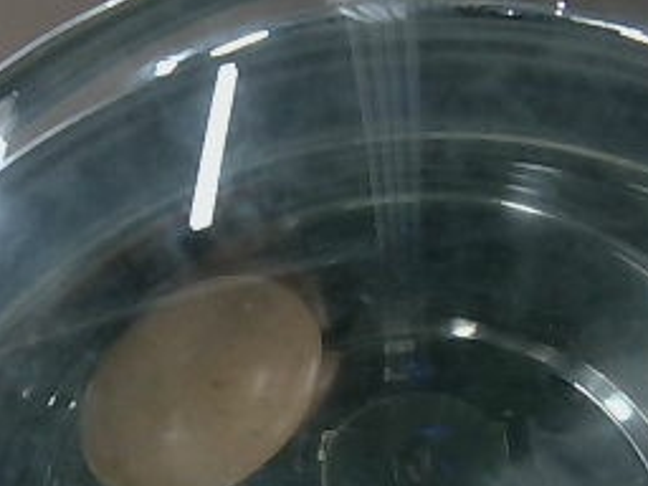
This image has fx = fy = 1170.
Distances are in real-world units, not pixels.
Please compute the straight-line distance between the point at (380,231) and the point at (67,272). about 0.065 m
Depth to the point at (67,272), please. about 0.225 m
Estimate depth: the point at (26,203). about 0.211 m
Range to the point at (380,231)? about 0.245 m
